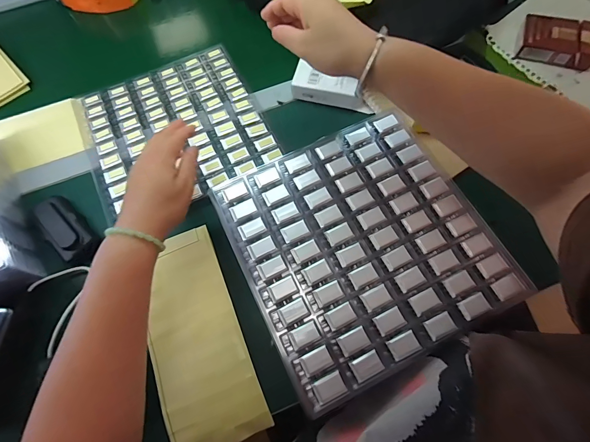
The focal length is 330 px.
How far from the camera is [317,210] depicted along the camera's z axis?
383mm

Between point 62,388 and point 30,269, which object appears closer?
point 62,388

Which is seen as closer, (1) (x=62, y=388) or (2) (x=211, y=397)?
(1) (x=62, y=388)

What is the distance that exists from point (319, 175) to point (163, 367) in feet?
0.953

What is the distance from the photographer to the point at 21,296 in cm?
38.9

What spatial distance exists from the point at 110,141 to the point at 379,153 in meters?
0.394

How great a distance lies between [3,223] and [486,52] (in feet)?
2.196

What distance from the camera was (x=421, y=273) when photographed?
0.351 m

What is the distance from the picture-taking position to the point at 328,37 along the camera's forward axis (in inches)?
11.57

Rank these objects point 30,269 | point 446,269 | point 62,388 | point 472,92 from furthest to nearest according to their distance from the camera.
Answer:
point 30,269, point 446,269, point 472,92, point 62,388

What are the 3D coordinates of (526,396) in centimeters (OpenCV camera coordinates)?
(15.9, 12.0, 22.3)

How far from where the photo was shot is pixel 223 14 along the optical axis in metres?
0.626

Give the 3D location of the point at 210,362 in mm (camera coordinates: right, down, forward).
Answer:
(-97, 164, 377)

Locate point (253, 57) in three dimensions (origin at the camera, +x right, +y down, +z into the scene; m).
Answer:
(-0.078, -0.309, 0.616)

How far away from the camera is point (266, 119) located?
496mm

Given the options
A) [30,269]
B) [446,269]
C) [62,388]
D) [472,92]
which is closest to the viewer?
[62,388]

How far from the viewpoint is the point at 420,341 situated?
0.328 m

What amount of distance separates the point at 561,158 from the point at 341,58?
0.688 feet

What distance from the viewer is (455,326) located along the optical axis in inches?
13.00

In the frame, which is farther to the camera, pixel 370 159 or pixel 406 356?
pixel 370 159

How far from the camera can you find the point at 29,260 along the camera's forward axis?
401mm

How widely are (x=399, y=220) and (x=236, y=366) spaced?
252 millimetres

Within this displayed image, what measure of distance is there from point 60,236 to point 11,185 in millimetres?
128
